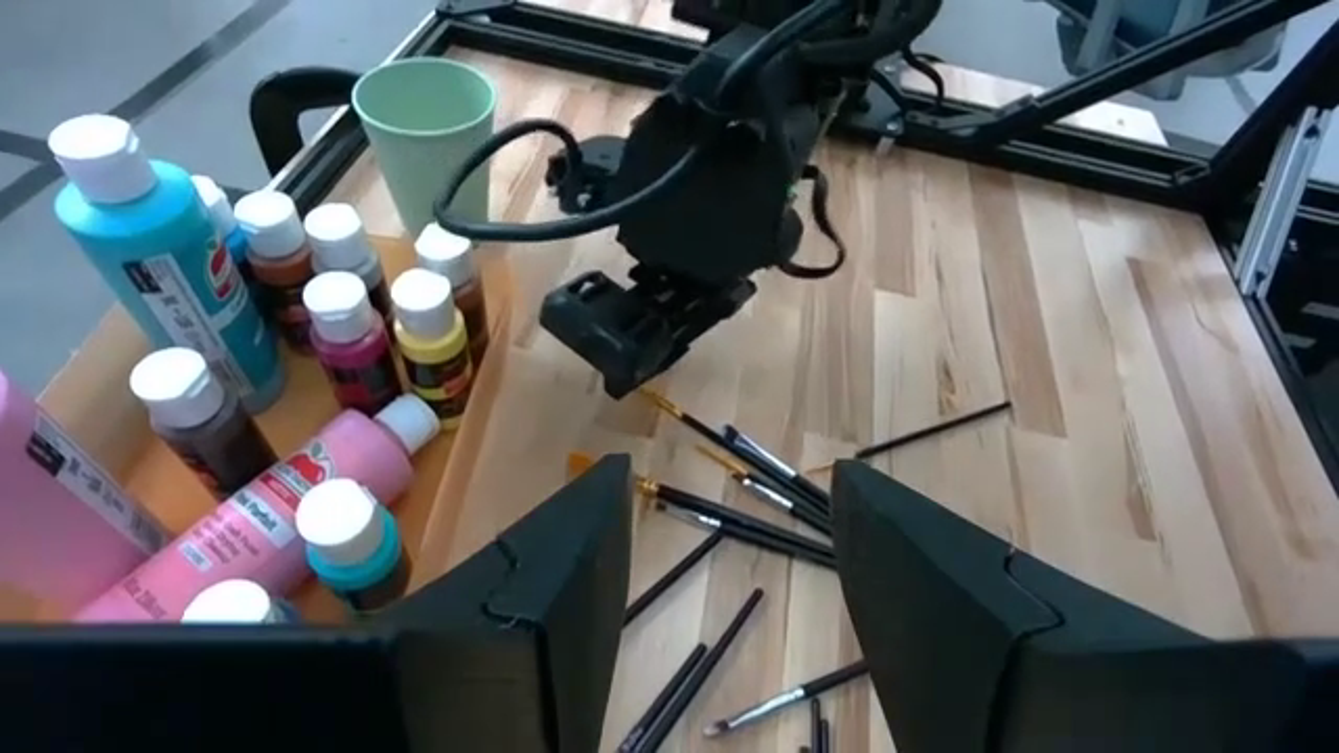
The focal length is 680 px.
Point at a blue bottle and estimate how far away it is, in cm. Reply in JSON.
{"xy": [132, 212], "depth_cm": 27.0}
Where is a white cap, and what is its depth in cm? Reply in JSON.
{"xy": [95, 143], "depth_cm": 25.6}
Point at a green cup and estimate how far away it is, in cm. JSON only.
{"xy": [425, 101], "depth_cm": 44.0}
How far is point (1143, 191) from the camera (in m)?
0.632
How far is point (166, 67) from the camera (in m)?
1.937
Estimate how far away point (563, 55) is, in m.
0.634
